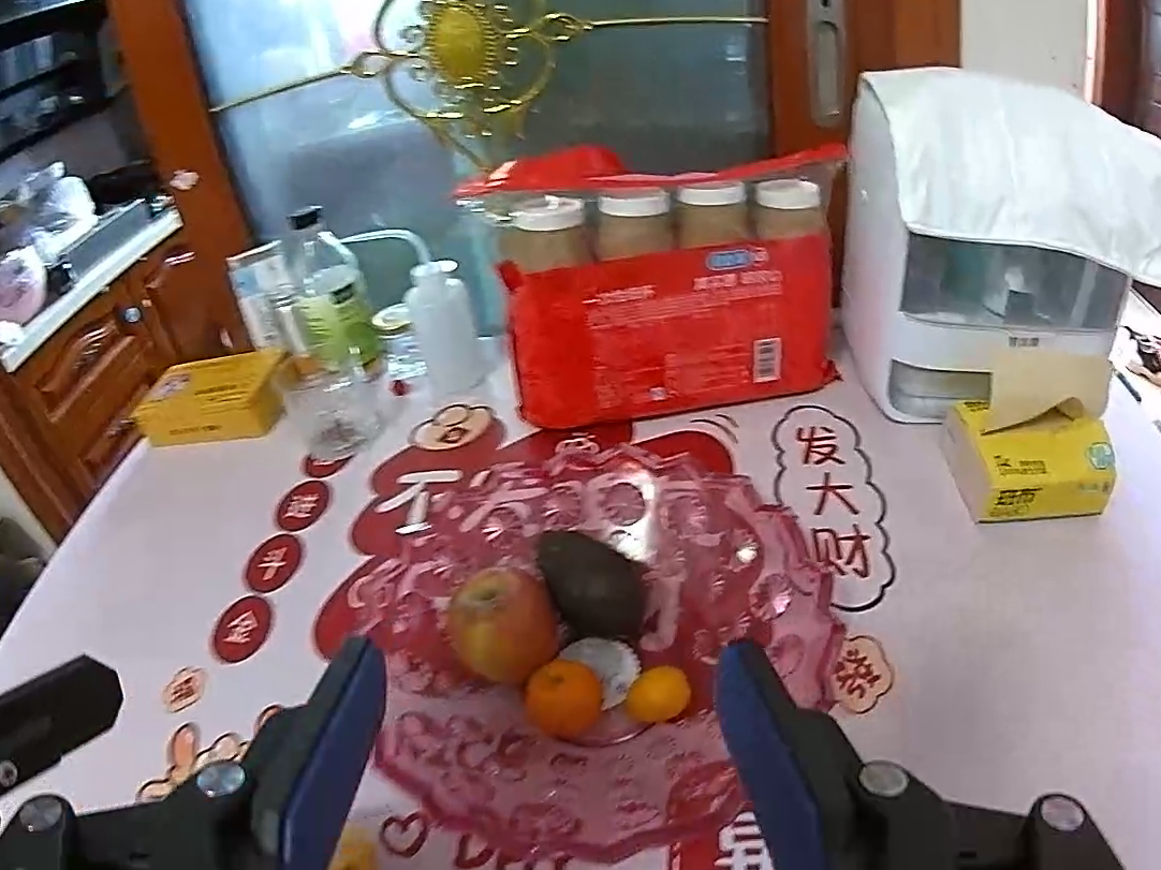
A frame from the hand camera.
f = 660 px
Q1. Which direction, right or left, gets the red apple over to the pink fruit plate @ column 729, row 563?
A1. right

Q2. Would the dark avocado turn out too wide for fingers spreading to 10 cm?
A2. no

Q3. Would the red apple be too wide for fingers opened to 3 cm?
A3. yes

